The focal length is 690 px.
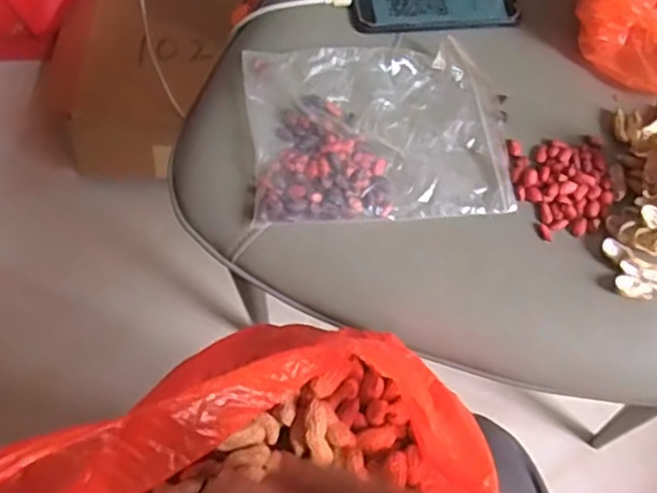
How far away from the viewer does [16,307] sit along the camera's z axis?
991 millimetres

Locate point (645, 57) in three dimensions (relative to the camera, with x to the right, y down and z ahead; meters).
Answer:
(0.244, -0.146, 0.507)

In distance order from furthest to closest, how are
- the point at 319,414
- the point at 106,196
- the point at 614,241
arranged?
1. the point at 106,196
2. the point at 614,241
3. the point at 319,414

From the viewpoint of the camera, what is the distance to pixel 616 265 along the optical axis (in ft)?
1.479

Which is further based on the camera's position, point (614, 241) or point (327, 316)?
point (327, 316)

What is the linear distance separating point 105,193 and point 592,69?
678 millimetres

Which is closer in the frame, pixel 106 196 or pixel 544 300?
pixel 544 300

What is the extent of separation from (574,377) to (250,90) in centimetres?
30.8

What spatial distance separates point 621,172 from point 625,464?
1.558ft

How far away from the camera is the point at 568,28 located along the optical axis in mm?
552

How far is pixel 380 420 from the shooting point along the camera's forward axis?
42.1cm

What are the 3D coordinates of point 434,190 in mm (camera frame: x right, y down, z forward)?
(76, -40, 482)

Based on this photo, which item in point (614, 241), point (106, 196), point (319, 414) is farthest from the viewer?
point (106, 196)

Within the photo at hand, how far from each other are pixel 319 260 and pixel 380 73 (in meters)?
0.153

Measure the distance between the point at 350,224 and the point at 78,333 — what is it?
0.621m

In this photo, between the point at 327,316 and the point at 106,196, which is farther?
the point at 106,196

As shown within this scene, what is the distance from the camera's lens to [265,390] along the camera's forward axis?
383mm

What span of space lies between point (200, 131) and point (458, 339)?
24.2 centimetres

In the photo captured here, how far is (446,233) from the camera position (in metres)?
0.475

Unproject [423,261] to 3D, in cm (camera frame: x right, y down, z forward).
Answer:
(6.7, 1.1, 48.0)

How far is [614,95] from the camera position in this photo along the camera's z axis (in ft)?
1.687

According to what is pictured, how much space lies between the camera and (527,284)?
46.2cm

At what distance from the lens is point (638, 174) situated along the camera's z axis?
0.470 meters
